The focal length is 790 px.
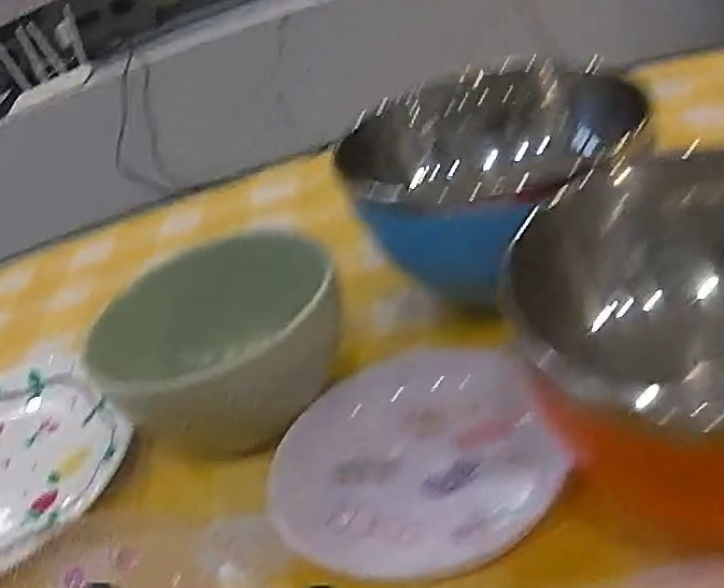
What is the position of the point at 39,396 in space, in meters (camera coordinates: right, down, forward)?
(-0.151, 0.046, 0.357)

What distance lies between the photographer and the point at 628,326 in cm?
22.8

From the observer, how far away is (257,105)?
164.0 cm

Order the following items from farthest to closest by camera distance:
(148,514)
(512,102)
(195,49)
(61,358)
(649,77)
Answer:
(195,49), (649,77), (61,358), (512,102), (148,514)

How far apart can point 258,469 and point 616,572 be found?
133 mm

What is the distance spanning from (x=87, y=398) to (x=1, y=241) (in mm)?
1571

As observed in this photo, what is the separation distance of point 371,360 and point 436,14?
1.400 metres

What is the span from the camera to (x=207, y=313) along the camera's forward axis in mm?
321

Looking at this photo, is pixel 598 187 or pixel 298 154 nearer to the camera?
pixel 598 187

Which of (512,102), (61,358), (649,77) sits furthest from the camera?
(649,77)

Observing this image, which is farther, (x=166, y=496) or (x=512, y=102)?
(x=512, y=102)

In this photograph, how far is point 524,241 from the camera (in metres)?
0.224

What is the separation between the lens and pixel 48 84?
1690 millimetres

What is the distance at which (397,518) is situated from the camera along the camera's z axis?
24.1 centimetres

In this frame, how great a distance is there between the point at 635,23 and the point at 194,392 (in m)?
1.613

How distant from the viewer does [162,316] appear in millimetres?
317

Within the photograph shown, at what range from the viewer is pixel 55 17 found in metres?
1.711

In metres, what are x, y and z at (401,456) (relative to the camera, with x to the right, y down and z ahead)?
(0.014, 0.053, 0.264)

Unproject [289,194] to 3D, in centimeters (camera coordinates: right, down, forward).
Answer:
(-4.2, -6.0, 48.4)

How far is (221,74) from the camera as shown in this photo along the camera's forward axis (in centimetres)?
160.2

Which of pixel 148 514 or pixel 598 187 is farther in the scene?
pixel 148 514

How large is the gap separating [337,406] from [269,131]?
1.455 metres

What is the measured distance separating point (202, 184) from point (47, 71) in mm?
482
